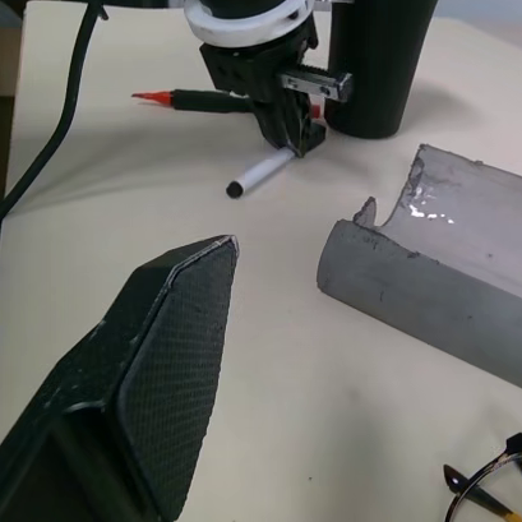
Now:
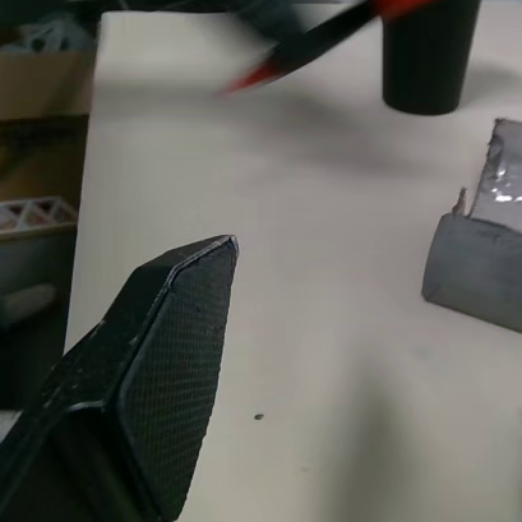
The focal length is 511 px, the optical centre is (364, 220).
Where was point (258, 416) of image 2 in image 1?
hidden
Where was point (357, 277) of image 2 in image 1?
[279, 295]
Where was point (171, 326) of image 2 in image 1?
on the gripper
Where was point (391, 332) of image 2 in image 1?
[308, 352]
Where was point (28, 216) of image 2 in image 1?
out of view
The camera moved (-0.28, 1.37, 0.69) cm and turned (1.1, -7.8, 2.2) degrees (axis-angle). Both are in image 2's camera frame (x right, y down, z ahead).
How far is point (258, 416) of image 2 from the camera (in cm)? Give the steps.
In image 1: hidden, so can't triangulate
Depth: about 16.4 cm
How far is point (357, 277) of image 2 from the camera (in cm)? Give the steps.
In image 1: (279, 295)
Lens distortion: small
With the camera's turn undone = (279, 295) rotated by (-1.1, 7.8, -2.2) degrees = (352, 306)
Parallax in y = 306 - 277 = 29 px
Pixels from centre = 306 - 220 = 86 px
Depth = (focal length * move down - pixels from centre * move ahead) / parallax = (511 * 1.37 - 86 * 0.69) / 29 = (700.07 - 59.34) / 29 = 640.73 / 29 = 22.1 cm
